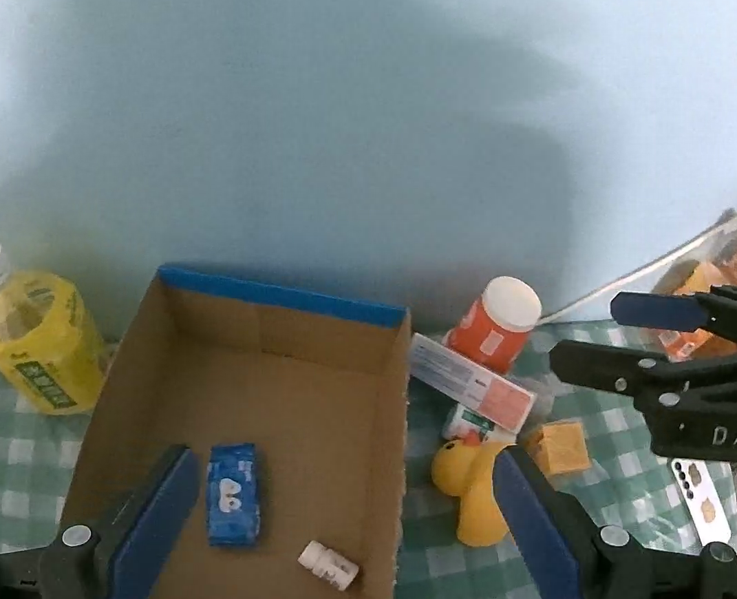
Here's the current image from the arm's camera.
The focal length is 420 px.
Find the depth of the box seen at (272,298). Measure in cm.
36.4

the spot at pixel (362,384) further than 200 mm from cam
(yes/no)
Yes

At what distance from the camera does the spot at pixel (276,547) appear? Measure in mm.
298

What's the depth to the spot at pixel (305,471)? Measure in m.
0.341

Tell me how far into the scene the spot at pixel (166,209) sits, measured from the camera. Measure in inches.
12.7

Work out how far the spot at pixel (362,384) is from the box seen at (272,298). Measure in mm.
120

